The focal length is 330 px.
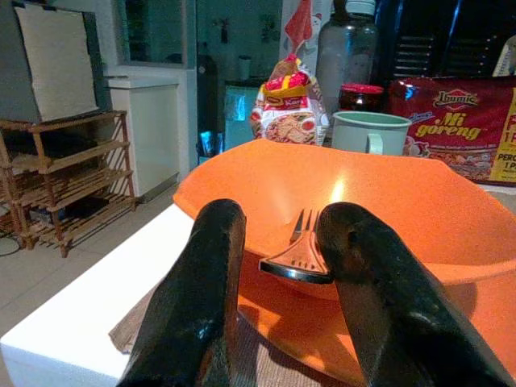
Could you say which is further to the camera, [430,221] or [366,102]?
[366,102]

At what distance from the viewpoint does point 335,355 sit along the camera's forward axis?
0.449ft

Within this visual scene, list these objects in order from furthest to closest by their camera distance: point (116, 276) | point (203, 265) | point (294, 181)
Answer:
point (294, 181) > point (116, 276) > point (203, 265)

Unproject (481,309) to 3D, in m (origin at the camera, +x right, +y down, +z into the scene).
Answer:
(0.123, 0.066, 0.177)

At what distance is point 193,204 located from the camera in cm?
15.9

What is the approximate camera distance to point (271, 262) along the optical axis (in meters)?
0.10

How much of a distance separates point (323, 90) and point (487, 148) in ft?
0.80

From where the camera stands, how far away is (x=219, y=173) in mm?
227

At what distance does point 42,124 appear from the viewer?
1.25 metres

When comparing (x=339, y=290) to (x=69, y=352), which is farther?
(x=69, y=352)

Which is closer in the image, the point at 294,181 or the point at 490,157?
the point at 294,181

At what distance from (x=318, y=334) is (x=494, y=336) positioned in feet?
0.29

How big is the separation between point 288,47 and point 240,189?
1.68 m

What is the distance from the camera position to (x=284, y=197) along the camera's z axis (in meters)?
0.25

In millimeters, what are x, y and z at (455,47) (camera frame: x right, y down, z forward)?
(331, -240, 540)

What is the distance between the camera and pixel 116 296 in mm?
189

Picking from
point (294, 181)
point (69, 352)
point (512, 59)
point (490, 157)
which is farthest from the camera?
point (512, 59)

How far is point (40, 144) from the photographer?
4.064ft

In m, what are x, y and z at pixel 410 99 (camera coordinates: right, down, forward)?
(0.188, -0.113, 0.399)

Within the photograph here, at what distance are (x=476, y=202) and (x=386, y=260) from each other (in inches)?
6.54

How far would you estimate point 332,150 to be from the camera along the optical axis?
0.28m

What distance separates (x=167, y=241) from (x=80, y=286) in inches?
2.65

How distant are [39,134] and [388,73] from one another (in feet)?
4.11
